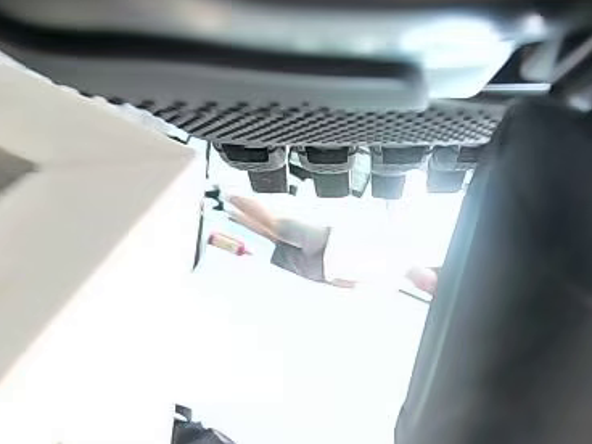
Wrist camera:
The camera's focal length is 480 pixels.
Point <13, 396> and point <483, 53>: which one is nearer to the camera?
point <483, 53>
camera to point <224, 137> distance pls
roughly 10.2 cm
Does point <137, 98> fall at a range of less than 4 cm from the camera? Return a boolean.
false
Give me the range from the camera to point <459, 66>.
roughly 5.1 cm
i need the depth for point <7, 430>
roughly 18.9 cm
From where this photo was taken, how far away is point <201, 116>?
roughly 7.9 cm
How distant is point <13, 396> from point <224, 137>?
roughly 14.4 cm
